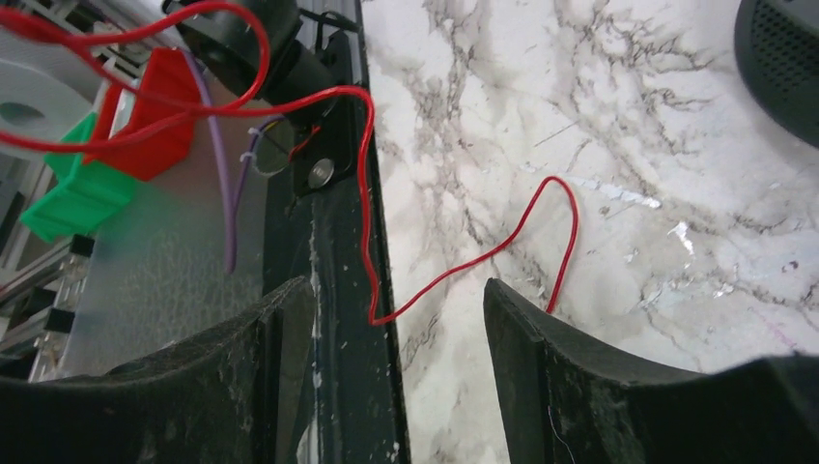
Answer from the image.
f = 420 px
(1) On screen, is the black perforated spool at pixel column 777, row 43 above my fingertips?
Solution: Yes
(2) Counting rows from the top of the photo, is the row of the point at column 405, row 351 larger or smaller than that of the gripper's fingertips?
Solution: Larger
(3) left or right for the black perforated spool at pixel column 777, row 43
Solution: Right
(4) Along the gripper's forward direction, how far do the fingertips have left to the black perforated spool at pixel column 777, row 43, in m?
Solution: 0.134 metres
